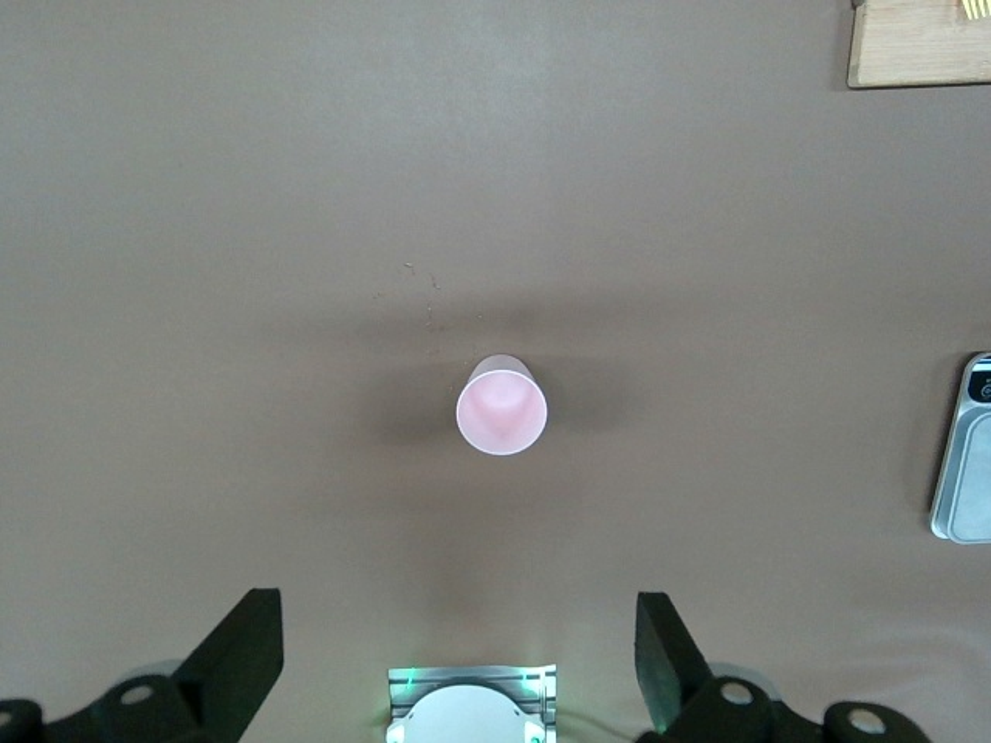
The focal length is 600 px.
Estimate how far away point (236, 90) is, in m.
0.492
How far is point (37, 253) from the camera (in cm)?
53.2
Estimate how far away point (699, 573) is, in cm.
65.9
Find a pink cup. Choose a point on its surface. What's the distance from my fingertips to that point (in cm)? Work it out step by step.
Where the fingertips would meet: pixel (462, 605), depth ≈ 16.4 cm
Pink cup: pixel (499, 412), depth ≈ 55.0 cm
Forward = object depth - fingertip depth = 55.0 - 16.4 = 38.6 cm
Right of the fingertips ≈ 0.9 cm
Down from the fingertips ≈ -3.1 cm
Distance = √(forward² + right² + down²) = √(38.6² + 0.9² + (-3.1)²) = 38.7 cm
